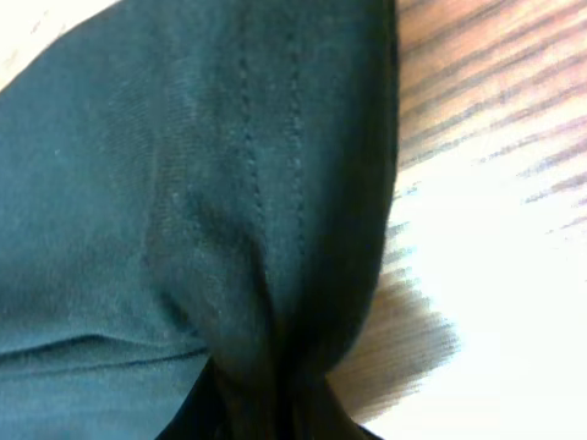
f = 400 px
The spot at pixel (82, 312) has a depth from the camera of 11 cm.
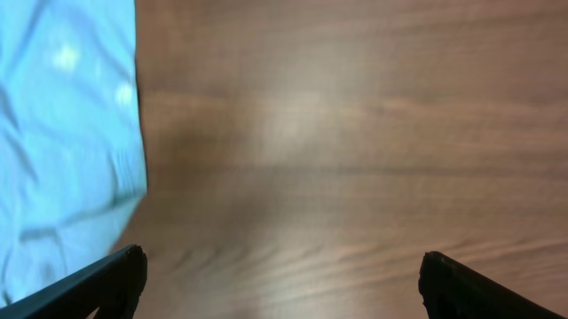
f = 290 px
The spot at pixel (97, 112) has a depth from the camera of 26 cm.
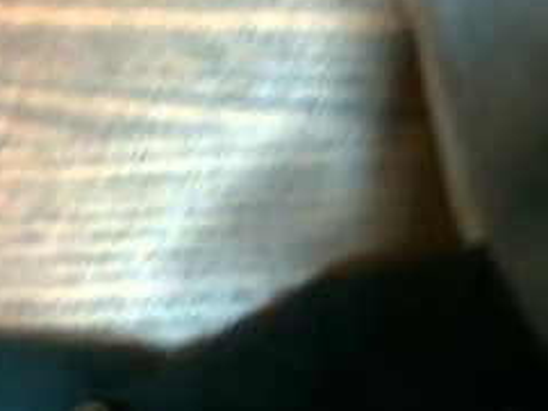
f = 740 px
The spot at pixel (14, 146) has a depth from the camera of 12 cm.
